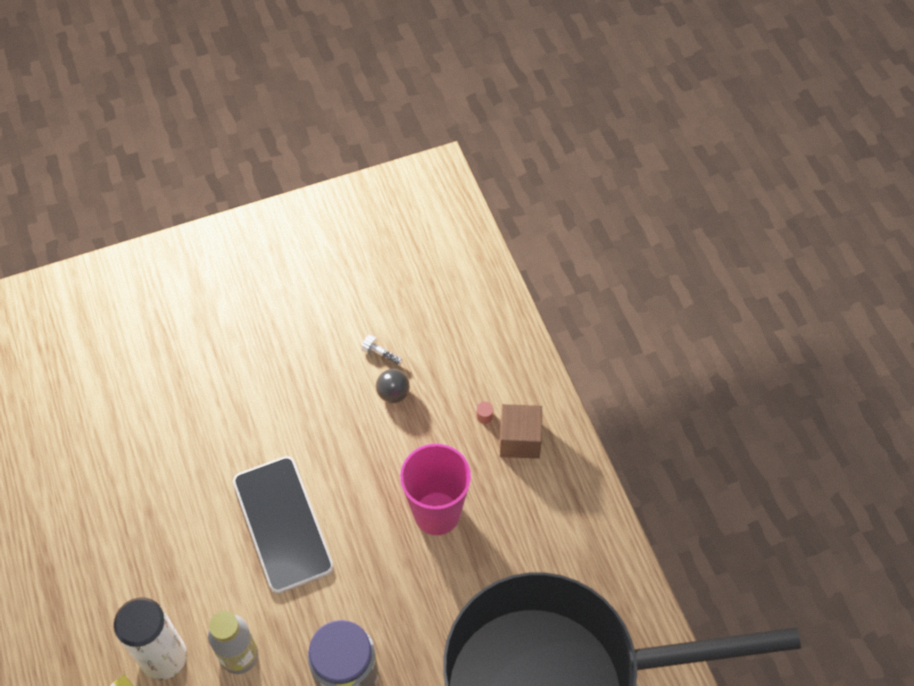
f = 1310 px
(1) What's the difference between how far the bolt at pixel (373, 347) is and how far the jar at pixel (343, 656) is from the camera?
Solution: By about 28 cm.
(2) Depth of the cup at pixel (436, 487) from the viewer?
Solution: I'd say 155 cm.
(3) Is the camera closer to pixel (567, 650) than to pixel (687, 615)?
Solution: yes
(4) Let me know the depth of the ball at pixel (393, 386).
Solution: Close to 159 cm.
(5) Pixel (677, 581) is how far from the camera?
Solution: That's 229 cm.
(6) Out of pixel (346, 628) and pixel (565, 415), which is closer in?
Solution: The nearer one is pixel (346, 628).
